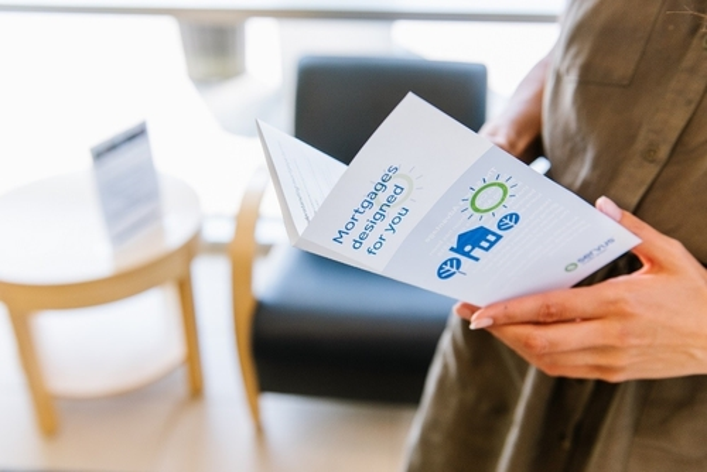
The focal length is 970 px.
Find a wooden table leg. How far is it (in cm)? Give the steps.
Location: (33, 372)
Edge pixels: (16, 310), (51, 433)
Apparent size = sqrt((51 - 16)^2 + (433 - 310)^2) = 128 px
Physical size ≈ 31.5 cm
Distance from the camera = focal length * physical size / apparent size = 970 * 31.5 / 128 = 238.7 cm
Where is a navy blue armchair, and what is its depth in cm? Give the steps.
Location: (321, 291)
Edge pixels: (310, 393), (386, 60)
Apparent size = sqrt((386 - 310)^2 + (393 - 60)^2) = 342 px
Physical size ≈ 81.4 cm
Distance from the camera = focal length * physical size / apparent size = 970 * 81.4 / 342 = 230.9 cm
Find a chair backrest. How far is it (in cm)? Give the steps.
Location: (375, 95)
Edge pixels: (296, 108), (485, 82)
Apparent size = sqrt((485 - 296)^2 + (108 - 82)^2) = 191 px
Physical size ≈ 51.5 cm
Distance from the camera = focal length * physical size / apparent size = 970 * 51.5 / 191 = 261.5 cm
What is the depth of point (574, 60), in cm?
141.9
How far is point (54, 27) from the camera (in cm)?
299.0
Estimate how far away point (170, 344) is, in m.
2.64
